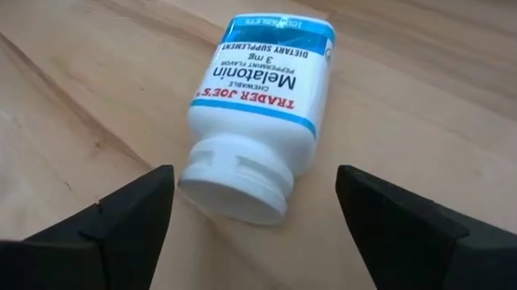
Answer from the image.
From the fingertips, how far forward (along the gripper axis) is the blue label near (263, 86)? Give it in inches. About 0.5 inches
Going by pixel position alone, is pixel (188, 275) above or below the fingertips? Below
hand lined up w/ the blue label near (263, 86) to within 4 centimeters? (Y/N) Y
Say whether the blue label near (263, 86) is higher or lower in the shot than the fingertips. Higher
